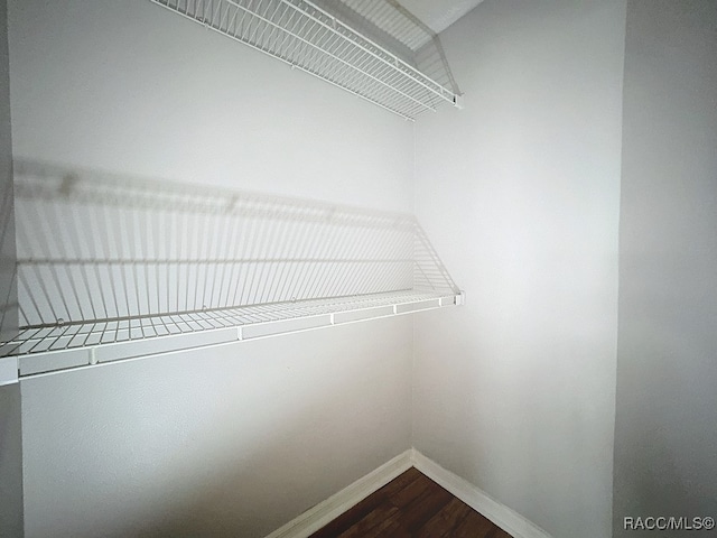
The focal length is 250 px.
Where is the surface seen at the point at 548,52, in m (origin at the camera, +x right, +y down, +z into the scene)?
(0.71, -0.81, 0.91)

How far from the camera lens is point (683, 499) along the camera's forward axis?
67 cm

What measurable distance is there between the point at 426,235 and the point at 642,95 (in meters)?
0.85

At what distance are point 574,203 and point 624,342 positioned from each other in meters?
0.48

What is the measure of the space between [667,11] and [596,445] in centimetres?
132

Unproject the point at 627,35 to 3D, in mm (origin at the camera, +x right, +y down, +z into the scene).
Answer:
(820, -711, 748)

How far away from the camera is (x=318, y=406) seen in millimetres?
1099

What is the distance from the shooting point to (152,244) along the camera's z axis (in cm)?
74

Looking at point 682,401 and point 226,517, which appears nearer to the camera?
point 682,401

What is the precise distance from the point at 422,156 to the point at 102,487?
1.77 m

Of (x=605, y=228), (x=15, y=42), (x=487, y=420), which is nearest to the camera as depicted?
(x=15, y=42)

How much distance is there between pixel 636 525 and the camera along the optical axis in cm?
76

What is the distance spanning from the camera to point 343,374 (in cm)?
117

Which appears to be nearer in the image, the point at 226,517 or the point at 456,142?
the point at 226,517

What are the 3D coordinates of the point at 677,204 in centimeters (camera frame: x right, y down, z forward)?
(87, -17, 67)

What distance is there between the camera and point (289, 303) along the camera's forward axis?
101 centimetres

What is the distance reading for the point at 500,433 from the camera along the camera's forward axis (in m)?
1.09

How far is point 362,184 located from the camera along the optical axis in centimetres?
120

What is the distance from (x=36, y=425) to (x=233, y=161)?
893 mm

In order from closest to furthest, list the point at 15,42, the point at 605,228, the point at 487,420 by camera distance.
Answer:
the point at 15,42
the point at 605,228
the point at 487,420

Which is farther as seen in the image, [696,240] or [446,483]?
[446,483]

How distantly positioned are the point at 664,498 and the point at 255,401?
1.30 metres

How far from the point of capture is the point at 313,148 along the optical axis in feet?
3.41
